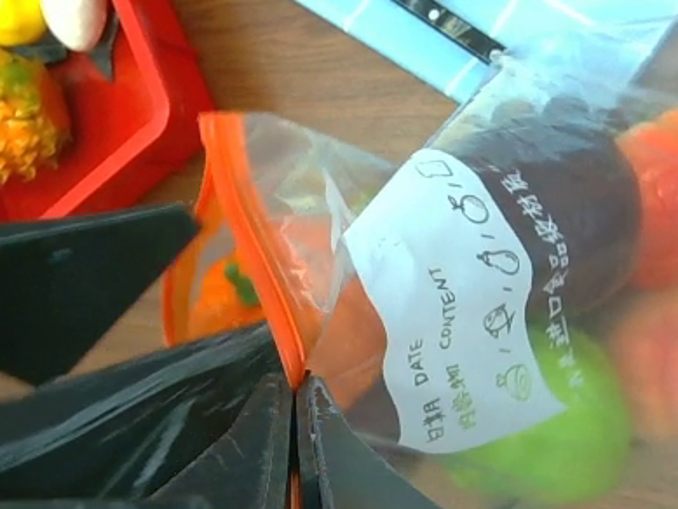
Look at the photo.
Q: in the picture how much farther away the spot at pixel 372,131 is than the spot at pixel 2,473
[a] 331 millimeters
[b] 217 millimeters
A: [a]
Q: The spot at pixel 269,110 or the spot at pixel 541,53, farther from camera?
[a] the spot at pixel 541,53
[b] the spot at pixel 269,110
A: [b]
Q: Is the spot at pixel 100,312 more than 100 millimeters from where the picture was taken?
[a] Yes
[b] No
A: [a]
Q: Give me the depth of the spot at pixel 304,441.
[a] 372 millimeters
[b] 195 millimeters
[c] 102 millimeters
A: [c]
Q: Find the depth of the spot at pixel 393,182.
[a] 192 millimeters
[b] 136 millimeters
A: [a]
